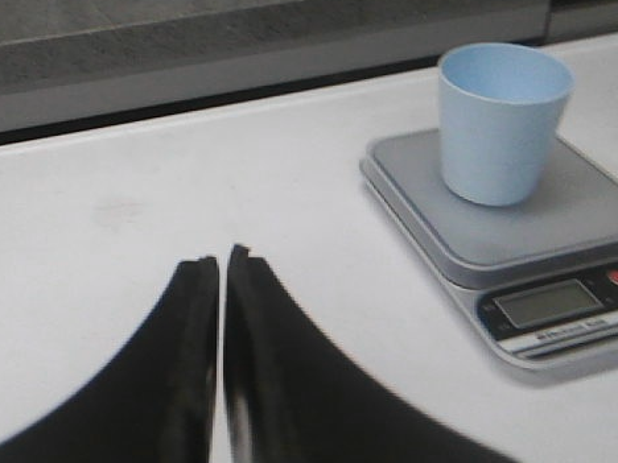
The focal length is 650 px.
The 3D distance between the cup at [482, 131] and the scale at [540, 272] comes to 9cm.
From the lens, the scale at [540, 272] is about 38cm away.
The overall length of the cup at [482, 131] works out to 10cm.
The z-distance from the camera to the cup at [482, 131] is 38cm.
